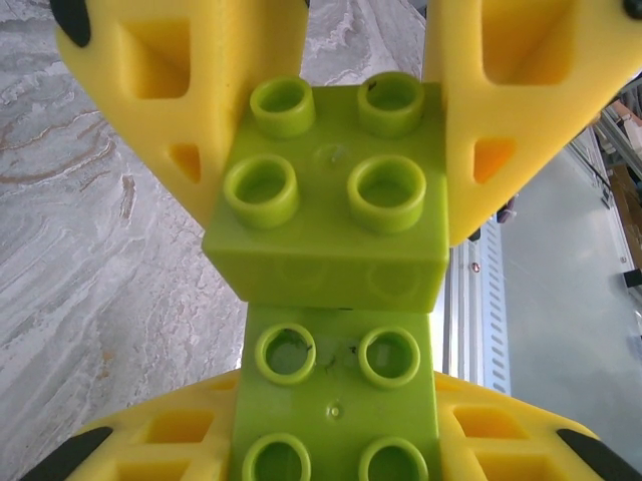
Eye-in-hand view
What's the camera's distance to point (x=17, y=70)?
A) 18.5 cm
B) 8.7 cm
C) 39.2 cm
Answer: A
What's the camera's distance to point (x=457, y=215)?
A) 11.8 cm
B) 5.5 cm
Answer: B
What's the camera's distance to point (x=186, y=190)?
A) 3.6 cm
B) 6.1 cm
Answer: B
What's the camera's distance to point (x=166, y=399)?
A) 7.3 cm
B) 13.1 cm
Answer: A
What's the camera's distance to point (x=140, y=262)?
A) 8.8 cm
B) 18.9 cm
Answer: B
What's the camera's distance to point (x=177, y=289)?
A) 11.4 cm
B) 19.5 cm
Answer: B
